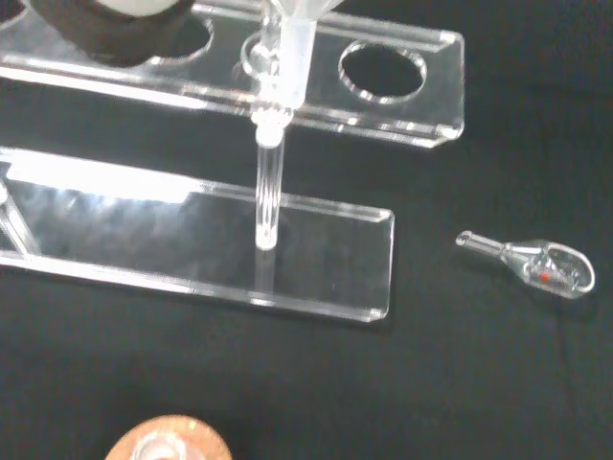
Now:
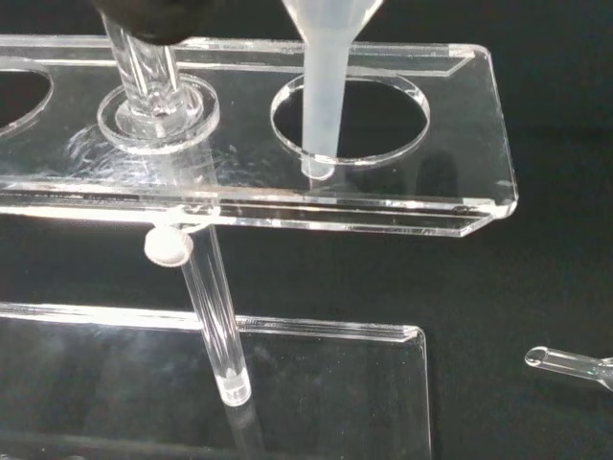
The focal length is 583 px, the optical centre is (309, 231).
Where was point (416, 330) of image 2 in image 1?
[389, 212]
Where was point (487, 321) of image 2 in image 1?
[437, 214]
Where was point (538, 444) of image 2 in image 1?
[457, 291]
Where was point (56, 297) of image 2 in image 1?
[131, 164]
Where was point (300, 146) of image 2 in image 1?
[355, 84]
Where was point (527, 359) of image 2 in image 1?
[457, 240]
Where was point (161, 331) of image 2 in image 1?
[210, 196]
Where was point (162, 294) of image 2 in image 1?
[209, 171]
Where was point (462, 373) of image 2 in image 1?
[415, 245]
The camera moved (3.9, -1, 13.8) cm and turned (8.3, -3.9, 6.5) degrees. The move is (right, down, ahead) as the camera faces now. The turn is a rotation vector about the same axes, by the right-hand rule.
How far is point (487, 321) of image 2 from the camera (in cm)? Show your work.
In image 1: (437, 214)
Lens distortion: small
Corrected for the turn = (437, 214) rotated by (-8.3, 3.9, -6.5) degrees = (482, 282)
Parallax in y = 282 - 321 = -39 px
Pixels from centre = 282 - 231 = 51 px
Depth = (focal length * move down - pixels from centre * move ahead) / parallax = (583 * (-1) - 51 * 13.8) / (-39) = (-583 - 703.8) / (-39) = -1286.8 / (-39) = 33.0 cm
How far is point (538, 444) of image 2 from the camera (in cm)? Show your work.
In image 1: (457, 291)
Lens distortion: small
Corrected for the turn = (457, 291) rotated by (-8.3, 3.9, -6.5) degrees = (515, 360)
Parallax in y = 360 - 444 = -84 px
Pixels from centre = 360 - 231 = 129 px
Depth = (focal length * move down - pixels from centre * move ahead) / parallax = (583 * (-1) - 129 * 13.8) / (-84) = (-583 - 1780.2) / (-84) = -2363.2 / (-84) = 28.1 cm
